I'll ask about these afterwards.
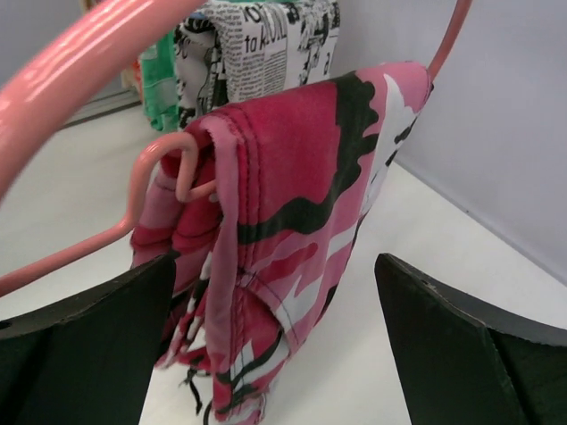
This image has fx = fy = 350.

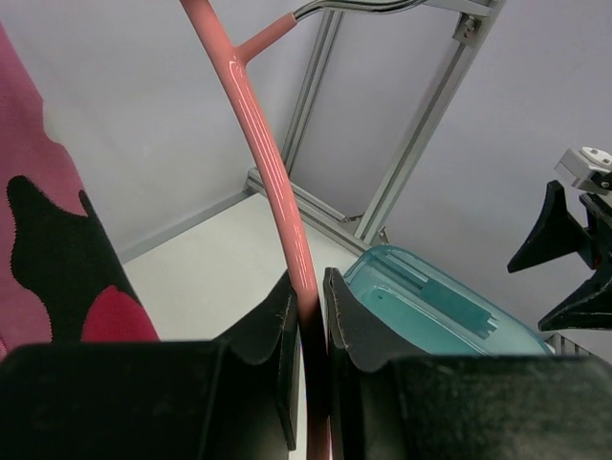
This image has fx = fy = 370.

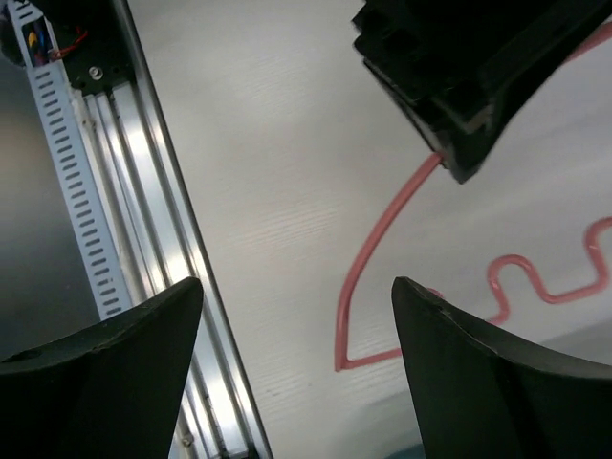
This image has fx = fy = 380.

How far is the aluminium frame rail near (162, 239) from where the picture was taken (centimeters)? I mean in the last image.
Depth: 38.9 cm.
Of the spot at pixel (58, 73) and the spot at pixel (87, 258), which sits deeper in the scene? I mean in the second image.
The spot at pixel (58, 73), it's more distant.
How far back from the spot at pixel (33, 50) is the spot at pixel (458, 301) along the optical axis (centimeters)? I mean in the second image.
Depth difference is 33.3 cm.
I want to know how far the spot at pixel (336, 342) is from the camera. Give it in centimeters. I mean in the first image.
The spot at pixel (336, 342) sits about 42.9 cm away.
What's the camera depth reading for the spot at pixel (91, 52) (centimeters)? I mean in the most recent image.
39.6 cm from the camera.
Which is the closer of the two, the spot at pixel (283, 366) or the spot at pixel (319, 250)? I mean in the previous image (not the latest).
The nearer one is the spot at pixel (283, 366).
